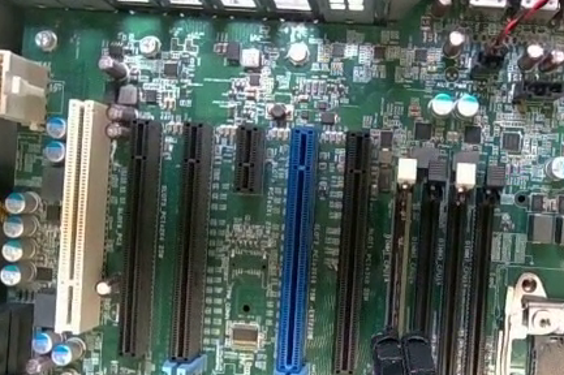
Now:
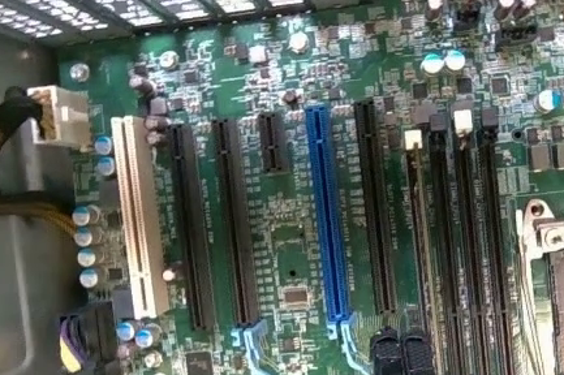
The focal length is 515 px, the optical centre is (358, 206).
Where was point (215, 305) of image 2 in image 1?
[152, 329]
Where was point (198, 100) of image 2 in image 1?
[175, 97]
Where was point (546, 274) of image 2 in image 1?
[527, 358]
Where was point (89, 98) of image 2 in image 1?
[51, 71]
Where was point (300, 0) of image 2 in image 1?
[308, 7]
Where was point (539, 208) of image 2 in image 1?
[532, 284]
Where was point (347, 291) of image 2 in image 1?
[303, 339]
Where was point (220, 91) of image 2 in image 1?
[201, 91]
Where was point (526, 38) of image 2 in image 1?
[549, 96]
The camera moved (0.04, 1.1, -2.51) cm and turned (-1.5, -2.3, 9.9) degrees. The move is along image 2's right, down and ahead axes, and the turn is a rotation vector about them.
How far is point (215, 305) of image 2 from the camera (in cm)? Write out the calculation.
Match in image 1: (152, 329)
Lens distortion: small
Corrected for the turn = (152, 329) rotated by (1.5, 2.3, -9.9) degrees = (199, 344)
Parallax in y = 344 - 305 = 39 px
Pixels from centre = 344 - 206 = 138 px
Depth = (focal length * move down - pixels from centre * move ahead) / parallax = (515 * 1.1 - 138 * (-2.51)) / 39 = (566.5 - (-346.38)) / 39 = 912.88 / 39 = 23.4 cm
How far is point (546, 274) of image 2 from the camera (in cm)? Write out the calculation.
Match in image 1: (527, 358)
Lens distortion: small
Corrected for the turn = (527, 358) rotated by (1.5, 2.3, -9.9) degrees = (572, 312)
Parallax in y = 312 - 274 = 38 px
Pixels from centre = 312 - 206 = 106 px
Depth = (focal length * move down - pixels from centre * move ahead) / parallax = (515 * 1.1 - 106 * (-2.51)) / 38 = (566.5 - (-266.06)) / 38 = 832.56 / 38 = 21.9 cm
